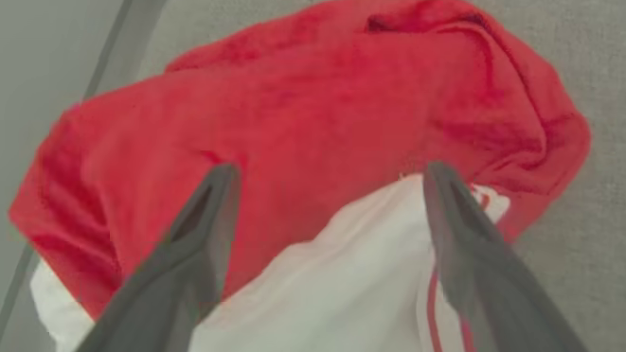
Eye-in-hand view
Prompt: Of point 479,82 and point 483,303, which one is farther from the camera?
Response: Point 479,82

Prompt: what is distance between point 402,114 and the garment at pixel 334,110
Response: 26 millimeters

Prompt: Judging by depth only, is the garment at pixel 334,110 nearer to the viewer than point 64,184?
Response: Yep

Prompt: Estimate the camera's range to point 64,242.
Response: 208 millimeters

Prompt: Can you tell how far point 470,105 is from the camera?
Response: 178 millimeters

